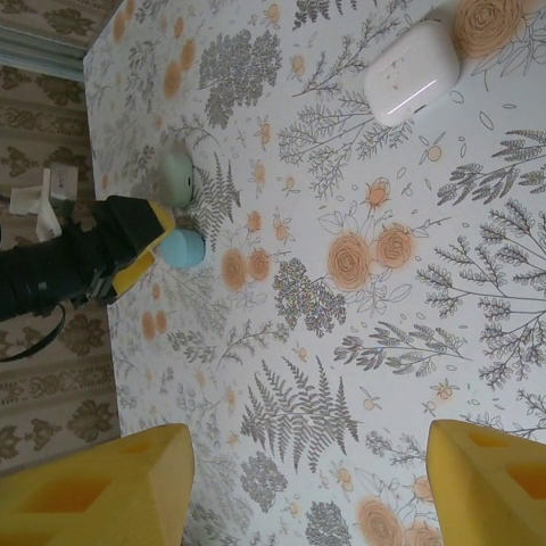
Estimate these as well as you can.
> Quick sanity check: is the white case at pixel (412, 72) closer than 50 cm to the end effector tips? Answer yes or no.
Yes
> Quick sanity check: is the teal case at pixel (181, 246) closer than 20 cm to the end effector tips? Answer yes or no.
No
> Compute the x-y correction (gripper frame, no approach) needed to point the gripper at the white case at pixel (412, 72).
Right by 6.3 cm, up by 6.9 cm
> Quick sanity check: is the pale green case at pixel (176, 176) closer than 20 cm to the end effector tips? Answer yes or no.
No
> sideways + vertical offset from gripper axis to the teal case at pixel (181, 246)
Left by 12.5 cm, down by 9.7 cm
